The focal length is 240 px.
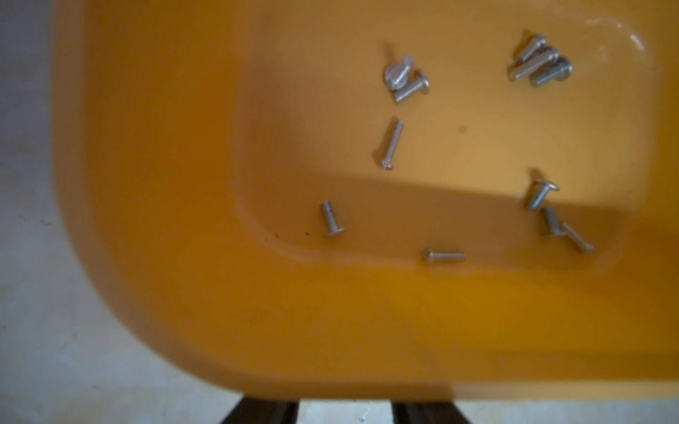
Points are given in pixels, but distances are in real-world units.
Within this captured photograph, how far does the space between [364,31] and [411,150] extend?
5.6 cm

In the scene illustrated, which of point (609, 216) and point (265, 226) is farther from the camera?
point (609, 216)

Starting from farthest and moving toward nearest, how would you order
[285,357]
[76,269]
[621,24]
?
[621,24]
[76,269]
[285,357]

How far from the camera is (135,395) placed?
11.1 centimetres

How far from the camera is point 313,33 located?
10.7cm

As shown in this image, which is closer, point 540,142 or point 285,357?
point 285,357

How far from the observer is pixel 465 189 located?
12.4 cm

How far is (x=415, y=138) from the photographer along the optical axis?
118 millimetres

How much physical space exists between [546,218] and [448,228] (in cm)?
5.8

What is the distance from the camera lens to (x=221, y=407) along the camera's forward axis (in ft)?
0.382

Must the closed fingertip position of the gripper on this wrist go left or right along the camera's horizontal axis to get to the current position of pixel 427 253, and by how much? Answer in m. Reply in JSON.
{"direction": "right", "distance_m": 0.043}

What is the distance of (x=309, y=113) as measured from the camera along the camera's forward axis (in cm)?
11.0

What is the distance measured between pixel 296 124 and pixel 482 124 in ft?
0.311

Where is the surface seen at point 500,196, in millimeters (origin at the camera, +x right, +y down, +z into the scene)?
(84, -6, 127)

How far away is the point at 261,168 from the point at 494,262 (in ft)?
0.420

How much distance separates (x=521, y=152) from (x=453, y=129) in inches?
1.60

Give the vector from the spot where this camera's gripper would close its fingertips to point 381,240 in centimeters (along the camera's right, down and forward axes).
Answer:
(1.9, -3.6, 2.4)

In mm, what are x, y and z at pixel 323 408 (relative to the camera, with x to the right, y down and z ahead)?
(-10, 98, 124)

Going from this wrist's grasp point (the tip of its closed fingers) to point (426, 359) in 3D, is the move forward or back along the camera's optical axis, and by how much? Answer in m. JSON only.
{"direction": "back", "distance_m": 0.025}

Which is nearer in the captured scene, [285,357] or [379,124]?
[285,357]

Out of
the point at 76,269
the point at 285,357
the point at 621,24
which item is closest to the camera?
the point at 285,357

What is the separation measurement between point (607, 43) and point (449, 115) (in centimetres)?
9.9

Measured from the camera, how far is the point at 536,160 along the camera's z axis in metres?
0.129

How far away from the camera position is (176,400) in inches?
4.46

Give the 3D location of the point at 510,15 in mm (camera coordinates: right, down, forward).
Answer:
(83, -90, 117)

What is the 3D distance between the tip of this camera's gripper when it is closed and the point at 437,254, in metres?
0.063

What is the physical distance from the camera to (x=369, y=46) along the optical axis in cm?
11.1
